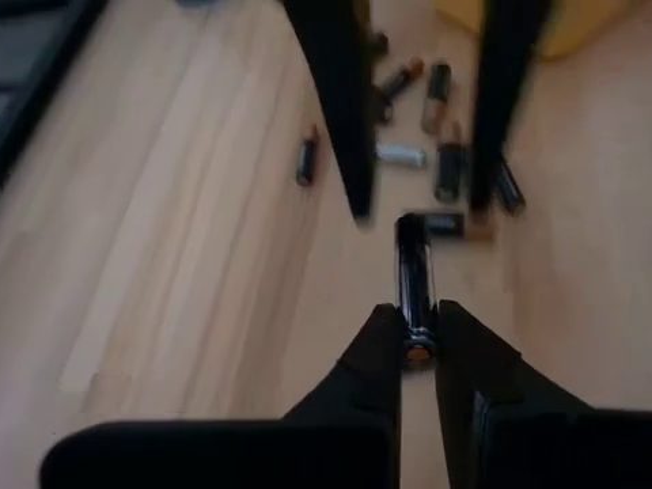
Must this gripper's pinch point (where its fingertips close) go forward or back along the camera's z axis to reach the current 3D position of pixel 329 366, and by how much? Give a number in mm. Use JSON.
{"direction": "forward", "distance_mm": 115}

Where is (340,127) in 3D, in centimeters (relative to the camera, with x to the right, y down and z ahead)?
(0.4, -2.9, 11.0)

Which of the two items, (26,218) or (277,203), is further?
(26,218)

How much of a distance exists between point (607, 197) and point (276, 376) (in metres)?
0.196

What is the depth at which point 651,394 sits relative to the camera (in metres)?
0.173

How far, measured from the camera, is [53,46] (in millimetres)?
428

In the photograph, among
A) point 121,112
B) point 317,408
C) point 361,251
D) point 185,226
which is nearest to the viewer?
point 317,408

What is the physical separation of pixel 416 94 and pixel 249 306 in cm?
17.3

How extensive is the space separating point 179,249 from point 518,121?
0.224 metres

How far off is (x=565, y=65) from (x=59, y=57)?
0.429m

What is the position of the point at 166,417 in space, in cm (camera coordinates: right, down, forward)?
(-8.4, 9.2, 23.8)

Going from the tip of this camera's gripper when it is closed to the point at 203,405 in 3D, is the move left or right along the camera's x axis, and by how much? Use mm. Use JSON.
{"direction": "left", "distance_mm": 83}

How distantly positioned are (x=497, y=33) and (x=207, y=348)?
21.3 cm

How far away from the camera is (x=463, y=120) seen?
0.871ft

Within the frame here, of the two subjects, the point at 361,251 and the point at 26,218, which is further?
the point at 26,218

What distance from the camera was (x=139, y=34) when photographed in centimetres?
42.3

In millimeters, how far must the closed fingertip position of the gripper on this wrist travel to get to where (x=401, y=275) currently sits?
13

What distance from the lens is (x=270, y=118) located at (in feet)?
1.044

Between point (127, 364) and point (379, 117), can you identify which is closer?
point (127, 364)

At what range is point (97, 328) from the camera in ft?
0.917

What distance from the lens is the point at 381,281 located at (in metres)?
0.235

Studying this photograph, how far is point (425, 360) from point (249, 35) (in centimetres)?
35.4

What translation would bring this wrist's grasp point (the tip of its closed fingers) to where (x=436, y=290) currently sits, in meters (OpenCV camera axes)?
(0.038, 0.003, 0.115)

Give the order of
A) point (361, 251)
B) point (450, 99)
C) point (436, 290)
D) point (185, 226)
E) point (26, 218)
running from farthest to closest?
point (26, 218) > point (185, 226) > point (450, 99) > point (361, 251) > point (436, 290)

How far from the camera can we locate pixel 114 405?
0.822ft

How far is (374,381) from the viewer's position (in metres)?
0.067

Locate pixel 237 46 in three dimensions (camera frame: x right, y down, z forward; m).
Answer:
(-0.073, -0.163, 0.370)
